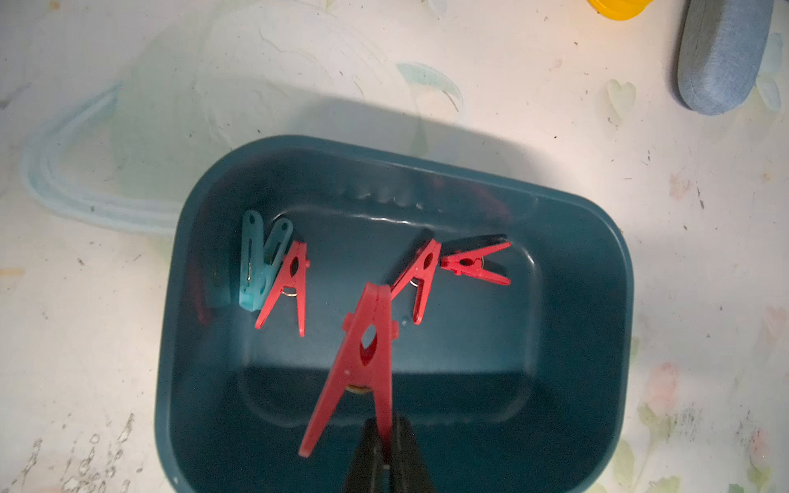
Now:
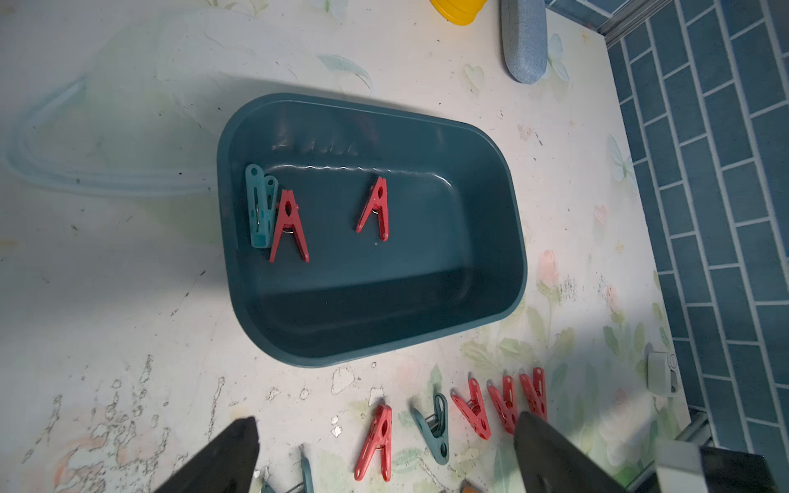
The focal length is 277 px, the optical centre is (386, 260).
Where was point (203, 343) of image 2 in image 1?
hidden
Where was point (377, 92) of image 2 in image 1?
[467, 117]
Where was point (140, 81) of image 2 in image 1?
[175, 92]
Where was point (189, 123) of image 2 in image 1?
[221, 147]
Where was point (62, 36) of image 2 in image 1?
[102, 35]
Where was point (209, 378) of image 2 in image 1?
hidden
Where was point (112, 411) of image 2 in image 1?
[86, 467]
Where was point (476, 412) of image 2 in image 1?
out of view
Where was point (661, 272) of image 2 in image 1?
out of view
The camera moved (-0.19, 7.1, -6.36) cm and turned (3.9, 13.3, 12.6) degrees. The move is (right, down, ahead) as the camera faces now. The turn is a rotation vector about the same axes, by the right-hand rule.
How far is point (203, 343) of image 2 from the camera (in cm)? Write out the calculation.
In image 1: hidden, so can't triangulate
Estimated depth ≈ 19.6 cm
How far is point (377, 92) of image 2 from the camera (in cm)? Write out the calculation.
In image 1: (467, 117)
Lens distortion: small, but non-square pixels can throw off triangulation
Estimated depth ≈ 29.0 cm
